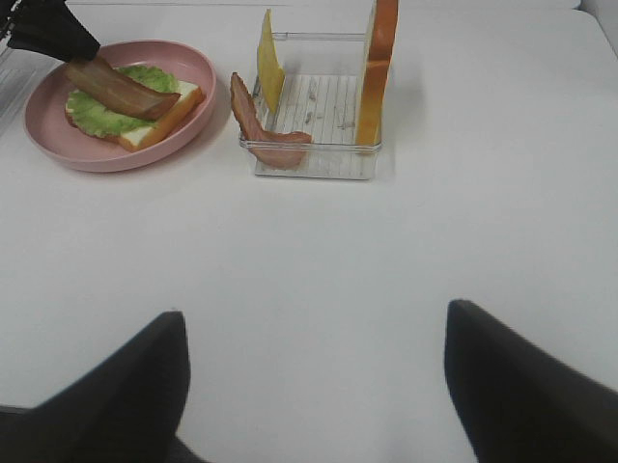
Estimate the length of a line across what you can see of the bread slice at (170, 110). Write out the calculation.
Real size ≈ 10.6 cm
Edge pixels: (123, 146), (199, 89)
Size in pixels = √((199 - 123)² + (146 - 89)²) = 95 px
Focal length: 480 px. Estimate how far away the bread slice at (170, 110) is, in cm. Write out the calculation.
Depth = focal length · real size / size in pixels = 480 · 10.6 / 95 = 53.6 cm
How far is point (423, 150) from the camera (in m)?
0.49
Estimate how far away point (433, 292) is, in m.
0.39
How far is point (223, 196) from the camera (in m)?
0.47
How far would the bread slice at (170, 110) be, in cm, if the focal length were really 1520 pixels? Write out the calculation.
Depth = focal length · real size / size in pixels = 1520 · 10.6 / 95 = 169.6 cm
